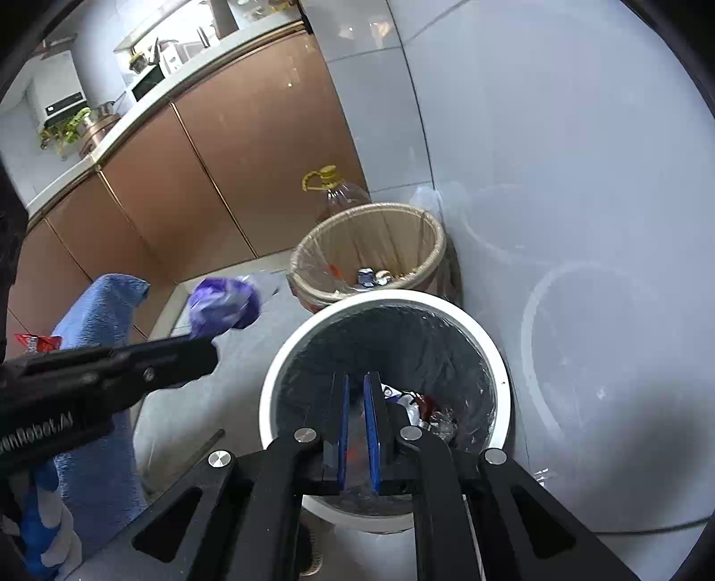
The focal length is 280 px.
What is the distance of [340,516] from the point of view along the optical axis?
0.189m

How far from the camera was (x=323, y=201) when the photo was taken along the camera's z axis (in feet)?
2.179

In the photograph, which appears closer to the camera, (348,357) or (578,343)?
(578,343)

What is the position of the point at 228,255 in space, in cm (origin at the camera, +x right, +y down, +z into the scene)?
(-45.5, -20.6, 92.4)

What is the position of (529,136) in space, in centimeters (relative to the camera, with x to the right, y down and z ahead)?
(9.7, -9.7, 10.5)

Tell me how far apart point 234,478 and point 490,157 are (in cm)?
25.1

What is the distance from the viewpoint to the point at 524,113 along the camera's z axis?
0.321 feet

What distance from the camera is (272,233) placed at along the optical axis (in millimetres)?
851

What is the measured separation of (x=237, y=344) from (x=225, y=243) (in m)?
0.364

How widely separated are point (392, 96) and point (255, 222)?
0.587 metres

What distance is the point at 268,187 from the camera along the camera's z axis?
28.39 inches

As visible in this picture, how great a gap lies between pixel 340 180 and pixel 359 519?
0.659 meters

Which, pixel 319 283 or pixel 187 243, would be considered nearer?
pixel 319 283

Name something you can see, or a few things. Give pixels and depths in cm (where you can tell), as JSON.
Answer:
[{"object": "purple wrapper", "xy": [223, 309], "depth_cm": 12.5}, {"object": "bin", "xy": [267, 393], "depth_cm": 27.8}, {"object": "clear-and-red wrapper", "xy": [421, 406]}]

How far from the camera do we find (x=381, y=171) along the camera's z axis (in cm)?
52.0

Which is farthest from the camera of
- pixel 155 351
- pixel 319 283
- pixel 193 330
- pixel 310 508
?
pixel 319 283

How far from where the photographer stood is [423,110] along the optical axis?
1.217ft

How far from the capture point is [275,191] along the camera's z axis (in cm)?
73.2
